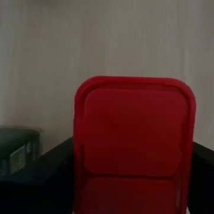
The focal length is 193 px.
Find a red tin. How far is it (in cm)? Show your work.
Location: (134, 127)
Edges: (74, 144), (192, 144)
Apparent size = 192 - 74 = 118 px
True size ~ 4.4 cm
Distance = focal length * true size / apparent size = 193 * 4.4 / 118 = 7.2 cm
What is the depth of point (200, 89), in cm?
18.8
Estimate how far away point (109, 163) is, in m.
0.072
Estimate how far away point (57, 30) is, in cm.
12.8
